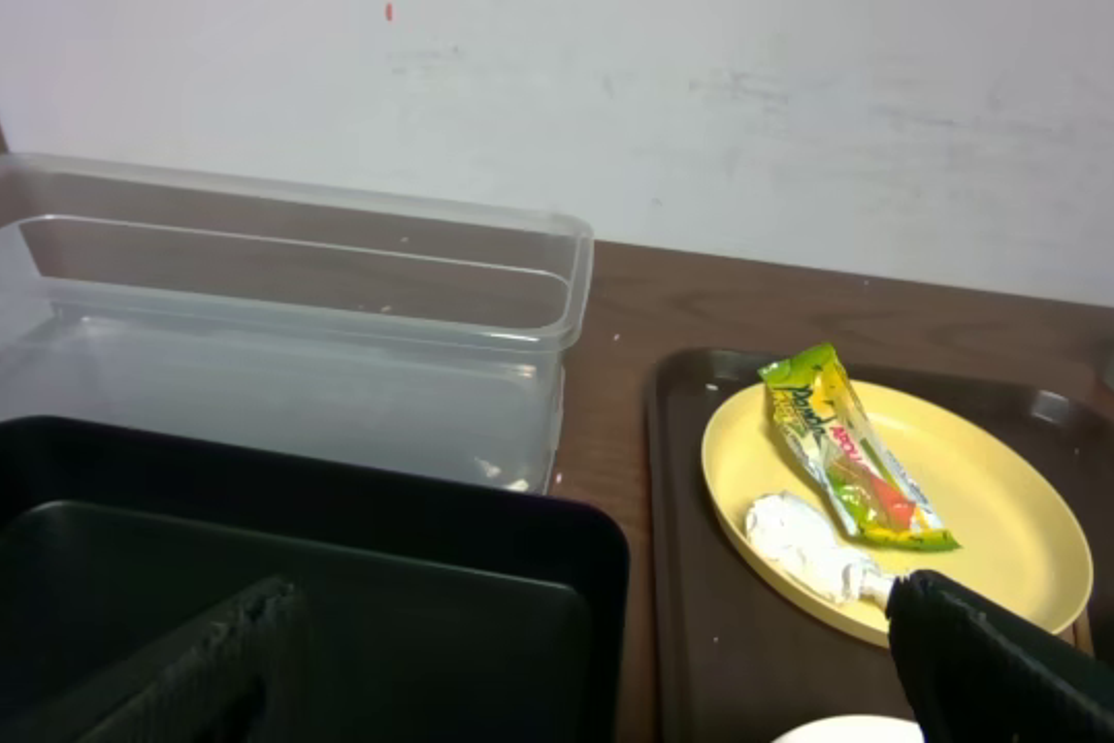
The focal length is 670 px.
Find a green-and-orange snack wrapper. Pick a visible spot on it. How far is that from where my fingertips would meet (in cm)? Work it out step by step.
Where the fingertips would meet: at (588, 610), depth ≈ 9.5 cm
Green-and-orange snack wrapper: at (886, 512), depth ≈ 32.3 cm
Forward = object depth − fingertip depth = 32.3 − 9.5 = 22.8 cm
Right of the fingertips ≈ 14.1 cm
Down from the fingertips ≈ 3.4 cm
Distance = √(forward² + right² + down²) = √(22.8² + 14.1² + 3.4²) = 27.0 cm
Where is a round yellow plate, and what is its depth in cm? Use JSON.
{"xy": [1024, 564], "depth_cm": 31.9}
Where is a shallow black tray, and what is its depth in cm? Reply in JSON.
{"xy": [106, 527], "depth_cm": 28.4}
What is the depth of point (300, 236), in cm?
40.6
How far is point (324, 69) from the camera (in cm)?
53.0
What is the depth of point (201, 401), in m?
0.30
